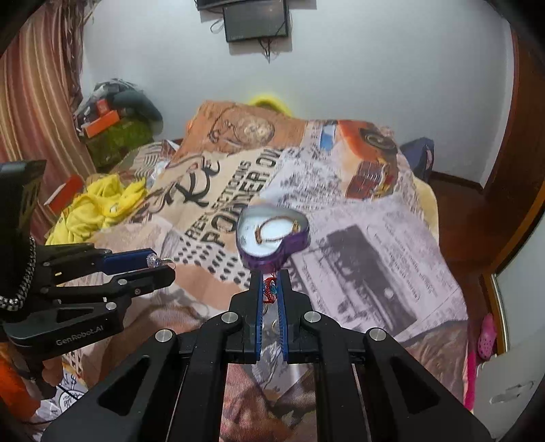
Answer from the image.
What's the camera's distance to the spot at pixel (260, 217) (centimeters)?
30.9 cm
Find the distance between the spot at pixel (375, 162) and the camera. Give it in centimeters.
52.1 cm
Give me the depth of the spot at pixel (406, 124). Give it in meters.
1.128 m
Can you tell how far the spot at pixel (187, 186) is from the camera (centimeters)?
37.1 cm
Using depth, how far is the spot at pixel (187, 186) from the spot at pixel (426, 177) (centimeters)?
142.8 cm
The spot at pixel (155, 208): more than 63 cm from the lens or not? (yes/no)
no
